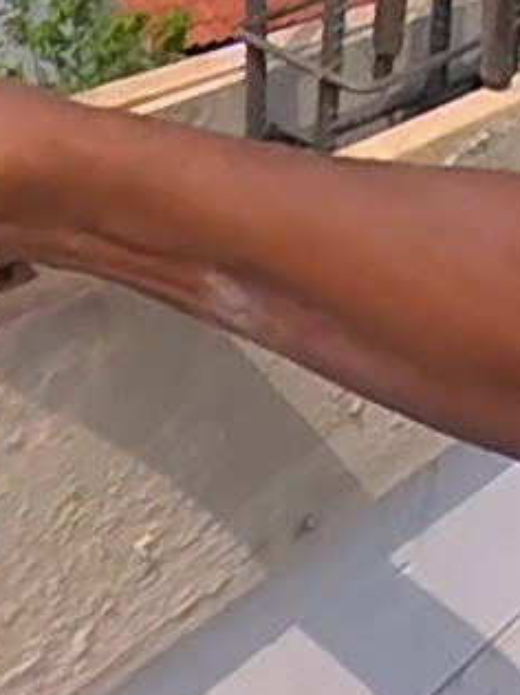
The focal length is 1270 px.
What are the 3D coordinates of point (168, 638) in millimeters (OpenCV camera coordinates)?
(-34, 108, 493)

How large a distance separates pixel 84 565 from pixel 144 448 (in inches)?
1.68

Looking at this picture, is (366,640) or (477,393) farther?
(366,640)

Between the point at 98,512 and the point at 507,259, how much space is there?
18.1 cm

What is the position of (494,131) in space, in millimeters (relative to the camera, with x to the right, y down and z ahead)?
(95, -87, 507)

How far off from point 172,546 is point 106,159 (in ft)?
0.659

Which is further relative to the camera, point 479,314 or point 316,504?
point 316,504

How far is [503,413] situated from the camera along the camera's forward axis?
13.15 inches

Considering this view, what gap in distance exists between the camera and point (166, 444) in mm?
442

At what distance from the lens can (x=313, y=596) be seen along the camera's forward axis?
0.594 m

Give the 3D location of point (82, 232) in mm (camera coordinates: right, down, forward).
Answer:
(-44, -29, 316)

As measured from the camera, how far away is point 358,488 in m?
0.547

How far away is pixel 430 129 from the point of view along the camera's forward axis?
1.596 ft

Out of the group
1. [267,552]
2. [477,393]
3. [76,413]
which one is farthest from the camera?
[267,552]

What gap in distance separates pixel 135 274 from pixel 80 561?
0.140 metres

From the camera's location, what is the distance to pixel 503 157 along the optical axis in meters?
0.515

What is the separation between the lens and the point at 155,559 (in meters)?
0.460

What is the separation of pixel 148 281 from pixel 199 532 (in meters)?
0.169

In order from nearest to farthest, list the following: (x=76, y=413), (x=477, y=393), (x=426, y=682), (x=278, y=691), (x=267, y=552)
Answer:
(x=477, y=393) → (x=76, y=413) → (x=267, y=552) → (x=278, y=691) → (x=426, y=682)

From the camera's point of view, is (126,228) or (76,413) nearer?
(126,228)

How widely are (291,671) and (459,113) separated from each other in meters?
0.269

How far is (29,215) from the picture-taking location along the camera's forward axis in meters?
0.308

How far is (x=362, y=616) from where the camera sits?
0.635 metres
